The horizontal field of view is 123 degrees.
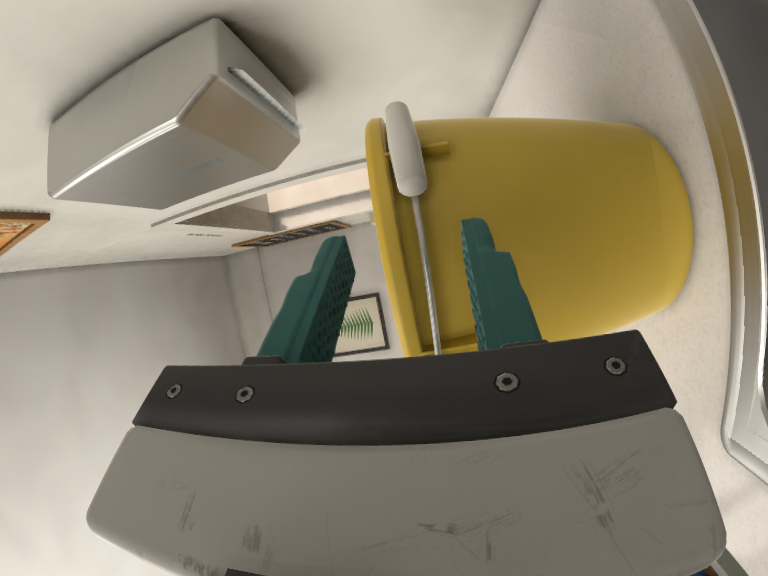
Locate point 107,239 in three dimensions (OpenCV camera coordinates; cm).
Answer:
(-117.4, -20.6, 119.5)

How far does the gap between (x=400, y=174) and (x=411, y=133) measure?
3.7cm

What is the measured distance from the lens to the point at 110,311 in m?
1.707

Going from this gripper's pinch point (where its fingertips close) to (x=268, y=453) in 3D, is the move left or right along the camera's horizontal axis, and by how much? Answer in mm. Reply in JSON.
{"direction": "left", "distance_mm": 29}

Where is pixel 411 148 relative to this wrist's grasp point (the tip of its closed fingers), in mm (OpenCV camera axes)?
(8, -69, 59)

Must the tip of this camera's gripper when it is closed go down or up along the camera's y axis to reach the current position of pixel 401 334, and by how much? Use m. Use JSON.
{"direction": "down", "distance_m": 0.048}

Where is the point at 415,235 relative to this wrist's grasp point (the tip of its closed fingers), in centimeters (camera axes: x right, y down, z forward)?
(1.1, -1.6, 7.2)

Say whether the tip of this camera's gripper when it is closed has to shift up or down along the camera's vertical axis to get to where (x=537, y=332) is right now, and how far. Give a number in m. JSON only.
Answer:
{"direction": "down", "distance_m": 0.028}

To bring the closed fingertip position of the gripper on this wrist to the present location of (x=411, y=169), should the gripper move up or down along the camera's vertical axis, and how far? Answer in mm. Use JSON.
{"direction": "up", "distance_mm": 52}

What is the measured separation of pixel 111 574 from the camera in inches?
42.29

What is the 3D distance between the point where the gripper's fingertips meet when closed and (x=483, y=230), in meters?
0.036

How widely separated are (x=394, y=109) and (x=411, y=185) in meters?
0.074

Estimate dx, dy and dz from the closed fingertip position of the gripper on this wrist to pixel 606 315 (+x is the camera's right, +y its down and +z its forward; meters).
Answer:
(0.172, 0.040, 0.101)

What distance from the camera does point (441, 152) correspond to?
234mm

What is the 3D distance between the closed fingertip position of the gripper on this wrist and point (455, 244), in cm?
8.1

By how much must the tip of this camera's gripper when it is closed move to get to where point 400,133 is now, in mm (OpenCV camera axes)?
(1, -83, 66)

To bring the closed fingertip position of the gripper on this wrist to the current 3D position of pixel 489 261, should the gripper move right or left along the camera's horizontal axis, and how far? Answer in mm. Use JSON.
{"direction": "right", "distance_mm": 24}

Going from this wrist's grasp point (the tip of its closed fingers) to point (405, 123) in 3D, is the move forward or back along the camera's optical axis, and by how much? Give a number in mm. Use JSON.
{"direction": "forward", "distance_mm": 71}

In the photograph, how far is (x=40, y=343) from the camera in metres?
1.168
